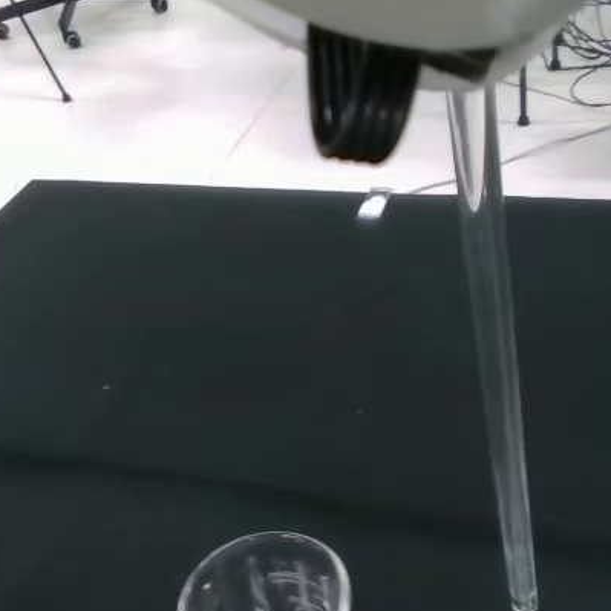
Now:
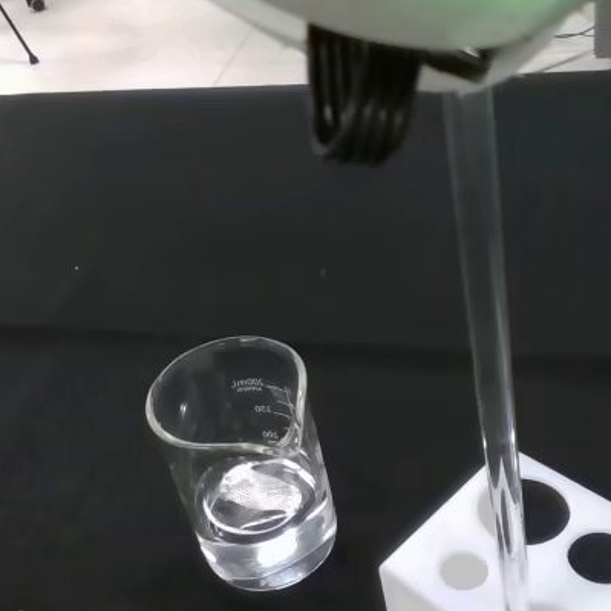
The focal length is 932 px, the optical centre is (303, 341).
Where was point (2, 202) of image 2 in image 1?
[33, 303]
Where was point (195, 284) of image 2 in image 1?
[226, 415]
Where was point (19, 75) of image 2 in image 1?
[51, 114]
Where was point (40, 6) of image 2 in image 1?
[76, 43]
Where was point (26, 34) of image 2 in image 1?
[61, 70]
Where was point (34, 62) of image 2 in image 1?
[67, 100]
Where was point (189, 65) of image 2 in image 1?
[220, 112]
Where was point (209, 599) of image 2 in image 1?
out of view
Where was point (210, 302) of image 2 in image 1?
[241, 438]
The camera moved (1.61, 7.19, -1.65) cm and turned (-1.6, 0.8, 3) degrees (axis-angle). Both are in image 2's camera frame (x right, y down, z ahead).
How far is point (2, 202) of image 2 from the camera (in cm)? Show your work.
In image 1: (33, 303)
Lens distortion: small
Without the rotation = (33, 303) rotated by (1.6, -0.8, -3) degrees = (16, 291)
Disparity in y = 291 - 202 = 89 px
Pixels from centre = 291 - 341 = -50 px
Depth = (focal length * move down - pixels from centre * move ahead) / disparity = (932 * 7.19 - (-50) * (-1.65)) / 89 = (6701.08 - 82.5) / 89 = 6618.58 / 89 = 74.4 cm
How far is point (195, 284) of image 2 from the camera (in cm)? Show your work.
In image 1: (226, 415)
Lens distortion: small
Without the rotation = (226, 415) rotated by (1.6, -0.8, -3) degrees = (216, 393)
Disparity in y = 393 - 284 = 109 px
Pixels from centre = 393 - 341 = 52 px
Depth = (focal length * move down - pixels from centre * move ahead) / disparity = (932 * 7.19 - 52 * (-1.65)) / 109 = (6701.08 - (-85.8)) / 109 = 6786.88 / 109 = 62.3 cm
